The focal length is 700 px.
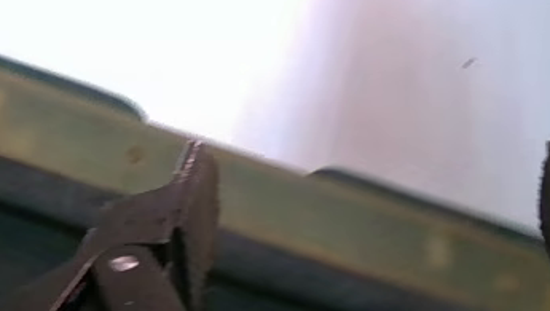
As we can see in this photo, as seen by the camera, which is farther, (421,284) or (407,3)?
(407,3)

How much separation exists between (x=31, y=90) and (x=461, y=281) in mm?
214

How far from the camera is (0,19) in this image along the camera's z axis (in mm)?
415

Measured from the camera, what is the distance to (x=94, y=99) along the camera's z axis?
327 mm

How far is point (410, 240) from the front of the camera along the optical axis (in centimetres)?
32.8

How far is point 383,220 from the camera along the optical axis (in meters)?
0.331

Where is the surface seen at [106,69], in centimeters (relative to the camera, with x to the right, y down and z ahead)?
(-9.7, -5.0, 41.1)

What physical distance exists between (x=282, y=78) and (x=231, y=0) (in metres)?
0.068

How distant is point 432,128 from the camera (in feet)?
1.432

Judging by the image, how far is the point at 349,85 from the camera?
17.44 inches

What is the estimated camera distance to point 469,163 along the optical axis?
42.7cm

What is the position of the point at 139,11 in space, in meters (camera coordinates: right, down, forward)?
(-0.083, -0.090, 0.440)

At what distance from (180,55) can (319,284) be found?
187mm

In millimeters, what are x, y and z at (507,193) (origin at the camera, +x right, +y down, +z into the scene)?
(144, 23, 418)

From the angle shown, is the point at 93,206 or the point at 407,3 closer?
the point at 93,206

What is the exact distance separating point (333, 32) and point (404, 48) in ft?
0.162

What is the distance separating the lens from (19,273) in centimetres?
28.3

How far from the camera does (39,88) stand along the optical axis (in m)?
0.321

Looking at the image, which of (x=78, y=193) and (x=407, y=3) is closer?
(x=78, y=193)

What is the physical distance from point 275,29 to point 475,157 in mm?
153

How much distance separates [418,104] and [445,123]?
2.1 centimetres
